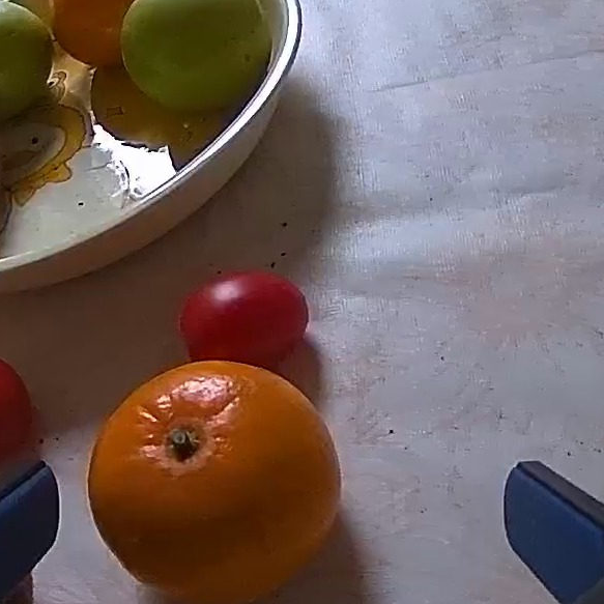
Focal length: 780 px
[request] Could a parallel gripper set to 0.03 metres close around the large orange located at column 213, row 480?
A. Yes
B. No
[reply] B. No
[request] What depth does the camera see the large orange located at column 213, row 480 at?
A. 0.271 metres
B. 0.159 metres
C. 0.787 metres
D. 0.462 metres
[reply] B. 0.159 metres
